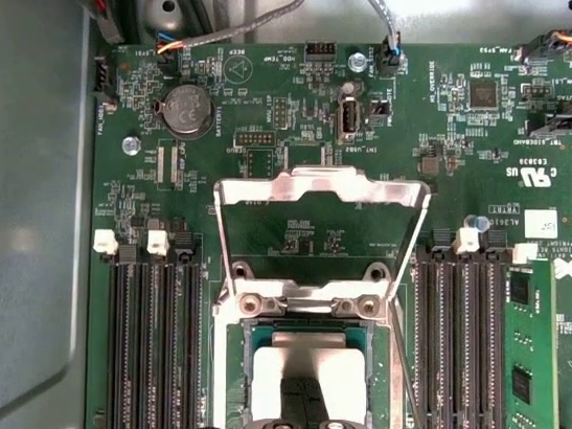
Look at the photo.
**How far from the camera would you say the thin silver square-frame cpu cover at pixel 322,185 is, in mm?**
115

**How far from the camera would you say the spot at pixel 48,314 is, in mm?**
143

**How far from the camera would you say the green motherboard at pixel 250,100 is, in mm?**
174

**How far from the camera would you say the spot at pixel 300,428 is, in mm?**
107

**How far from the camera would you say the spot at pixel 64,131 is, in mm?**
154

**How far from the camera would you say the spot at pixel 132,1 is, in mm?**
191

